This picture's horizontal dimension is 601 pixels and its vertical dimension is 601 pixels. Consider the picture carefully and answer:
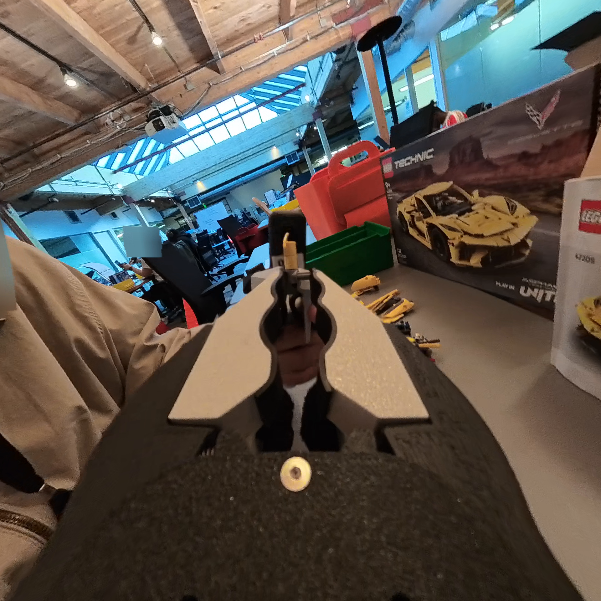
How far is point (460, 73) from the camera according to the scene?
4.218 meters

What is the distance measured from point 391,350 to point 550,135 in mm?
353

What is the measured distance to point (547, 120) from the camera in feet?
0.865

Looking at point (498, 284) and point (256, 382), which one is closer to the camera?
point (256, 382)

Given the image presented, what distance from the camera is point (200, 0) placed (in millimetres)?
3110

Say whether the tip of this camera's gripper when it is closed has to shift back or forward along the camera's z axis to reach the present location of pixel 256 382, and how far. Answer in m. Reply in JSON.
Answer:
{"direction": "back", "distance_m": 0.080}

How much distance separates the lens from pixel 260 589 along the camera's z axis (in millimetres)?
37

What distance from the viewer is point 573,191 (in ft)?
0.664

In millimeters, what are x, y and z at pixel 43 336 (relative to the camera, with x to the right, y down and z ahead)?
(-336, 47, 330)

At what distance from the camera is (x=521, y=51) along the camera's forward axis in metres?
3.296

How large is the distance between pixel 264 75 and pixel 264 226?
10.365 ft

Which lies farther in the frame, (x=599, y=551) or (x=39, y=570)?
(x=599, y=551)

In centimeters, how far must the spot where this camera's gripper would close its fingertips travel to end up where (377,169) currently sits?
77.6

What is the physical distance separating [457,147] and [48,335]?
2.059 feet

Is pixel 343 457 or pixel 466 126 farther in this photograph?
pixel 466 126

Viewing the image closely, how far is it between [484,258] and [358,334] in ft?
1.389

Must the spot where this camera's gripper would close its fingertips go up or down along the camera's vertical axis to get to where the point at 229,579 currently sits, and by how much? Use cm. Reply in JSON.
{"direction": "down", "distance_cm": 5.7}

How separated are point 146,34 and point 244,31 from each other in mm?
1510

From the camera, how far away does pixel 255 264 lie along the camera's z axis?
1.433 m

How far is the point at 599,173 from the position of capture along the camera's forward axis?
0.229 metres

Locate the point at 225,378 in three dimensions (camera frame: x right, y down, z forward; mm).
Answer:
(-22, 23, 74)

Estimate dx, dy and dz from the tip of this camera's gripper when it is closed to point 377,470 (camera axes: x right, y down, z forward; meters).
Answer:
(0.016, 0.049, -0.102)

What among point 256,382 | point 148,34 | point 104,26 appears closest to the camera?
point 256,382

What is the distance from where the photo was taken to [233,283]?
1677 mm

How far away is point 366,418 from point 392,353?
26mm

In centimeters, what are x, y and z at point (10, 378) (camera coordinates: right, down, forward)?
(-31.8, 8.5, 27.7)

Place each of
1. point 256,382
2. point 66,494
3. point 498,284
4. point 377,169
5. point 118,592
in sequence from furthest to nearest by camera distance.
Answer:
point 377,169, point 498,284, point 66,494, point 256,382, point 118,592
